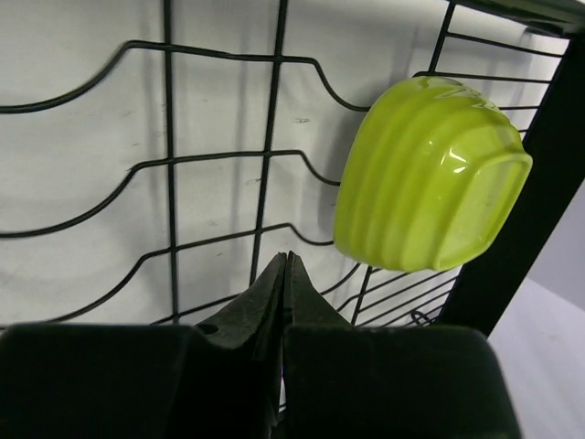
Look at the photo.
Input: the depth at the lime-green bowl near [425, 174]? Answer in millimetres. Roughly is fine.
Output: 150
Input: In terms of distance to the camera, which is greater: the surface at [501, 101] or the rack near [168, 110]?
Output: surface at [501, 101]
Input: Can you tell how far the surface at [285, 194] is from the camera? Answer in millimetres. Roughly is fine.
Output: 190
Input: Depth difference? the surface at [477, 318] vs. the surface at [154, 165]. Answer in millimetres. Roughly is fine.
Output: 205
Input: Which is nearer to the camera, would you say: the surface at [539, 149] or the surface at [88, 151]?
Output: surface at [88, 151]
